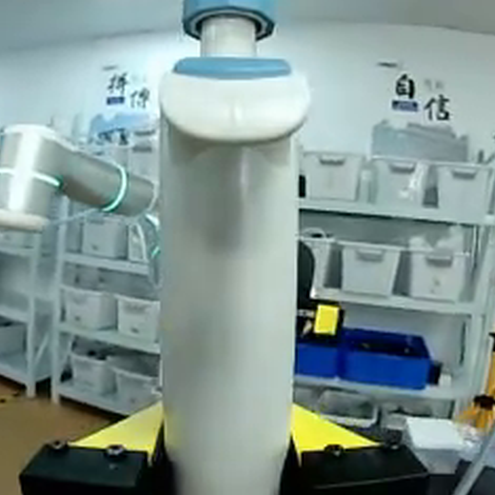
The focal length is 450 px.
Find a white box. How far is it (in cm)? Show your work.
Position in the image: (367, 264)
Edges: (342, 268), (397, 268)
Size in pixels = 397 - 342 = 55 px
Real size ≈ 25.1 cm
Distance from the camera = focal length · real size / size in pixels = 450 · 25.1 / 55 = 205.4 cm
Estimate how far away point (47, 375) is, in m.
2.721
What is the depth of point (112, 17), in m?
2.810
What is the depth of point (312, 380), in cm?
202.6
